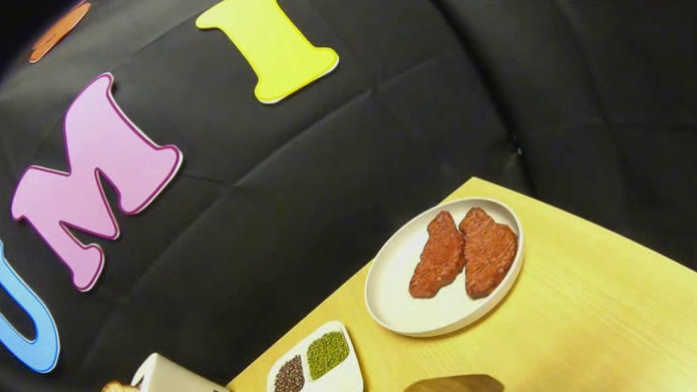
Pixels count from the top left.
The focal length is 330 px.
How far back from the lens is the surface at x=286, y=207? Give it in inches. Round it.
23
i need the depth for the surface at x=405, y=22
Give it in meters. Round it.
0.62
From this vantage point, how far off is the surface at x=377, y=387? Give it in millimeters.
281
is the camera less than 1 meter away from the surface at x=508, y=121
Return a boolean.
true
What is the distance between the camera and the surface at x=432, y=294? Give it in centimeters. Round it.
34
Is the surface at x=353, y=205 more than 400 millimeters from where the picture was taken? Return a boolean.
true
